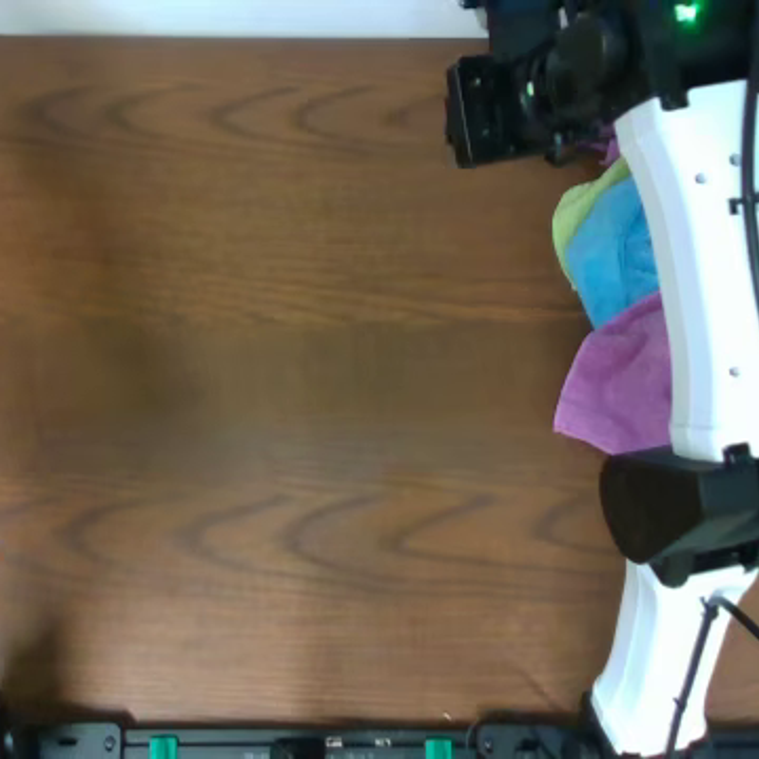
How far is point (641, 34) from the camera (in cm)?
44.9
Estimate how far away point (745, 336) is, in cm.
45.6
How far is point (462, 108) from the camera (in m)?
0.613
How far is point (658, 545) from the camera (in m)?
0.509
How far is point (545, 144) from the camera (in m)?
0.634
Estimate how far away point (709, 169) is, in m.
0.453
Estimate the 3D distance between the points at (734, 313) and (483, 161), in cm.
21.9
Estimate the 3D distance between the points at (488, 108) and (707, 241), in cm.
20.7
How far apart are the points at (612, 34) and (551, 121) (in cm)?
12.0
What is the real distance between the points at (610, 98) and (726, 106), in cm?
5.9
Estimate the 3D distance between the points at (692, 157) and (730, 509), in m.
0.167
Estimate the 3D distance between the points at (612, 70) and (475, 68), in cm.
15.9
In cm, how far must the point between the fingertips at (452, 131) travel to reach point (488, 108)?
10.3
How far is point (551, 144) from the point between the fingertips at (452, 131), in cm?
10.3
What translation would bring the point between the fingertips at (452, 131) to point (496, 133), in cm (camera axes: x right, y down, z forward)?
1.0, 2.7, -10.0
